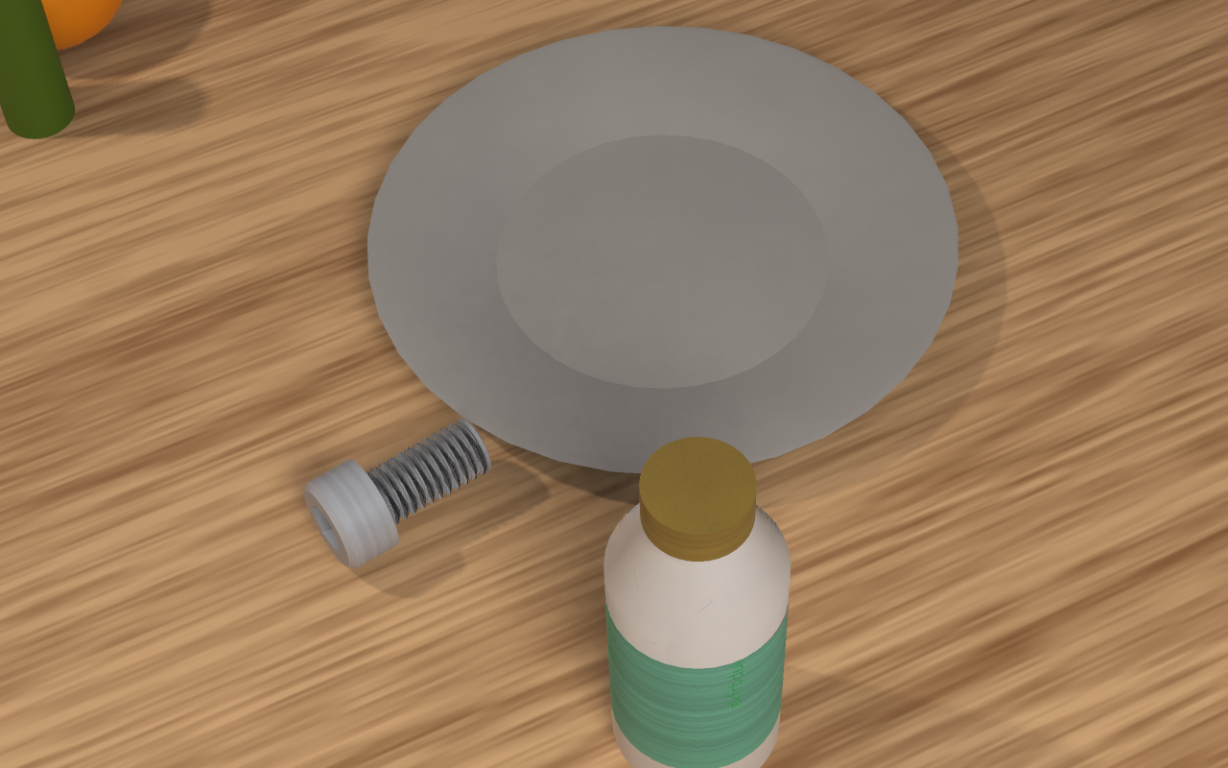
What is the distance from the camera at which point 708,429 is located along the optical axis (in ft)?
2.303

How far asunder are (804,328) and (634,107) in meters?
0.117

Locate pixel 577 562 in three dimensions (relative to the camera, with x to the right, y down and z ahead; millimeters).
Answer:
(-12, 56, 687)

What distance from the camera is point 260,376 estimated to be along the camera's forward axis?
2.412ft

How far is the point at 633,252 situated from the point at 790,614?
0.500 feet

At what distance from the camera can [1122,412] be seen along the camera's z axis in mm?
717

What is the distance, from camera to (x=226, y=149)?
0.799 meters

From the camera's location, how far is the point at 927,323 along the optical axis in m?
0.721

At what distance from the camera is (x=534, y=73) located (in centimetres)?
79.8

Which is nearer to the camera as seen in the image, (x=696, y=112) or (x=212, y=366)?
(x=212, y=366)

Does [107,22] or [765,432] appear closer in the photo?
[765,432]

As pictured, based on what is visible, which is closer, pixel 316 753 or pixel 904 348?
pixel 316 753

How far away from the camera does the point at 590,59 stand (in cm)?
80.2

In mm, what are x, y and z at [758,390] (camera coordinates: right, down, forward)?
(47, 2, 715)

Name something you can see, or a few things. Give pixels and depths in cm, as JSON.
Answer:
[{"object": "bottle", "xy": [696, 613], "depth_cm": 56.5}]

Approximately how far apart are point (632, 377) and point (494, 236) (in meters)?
0.079

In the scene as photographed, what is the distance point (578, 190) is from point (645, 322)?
0.214 ft

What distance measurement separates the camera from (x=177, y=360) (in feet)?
2.429
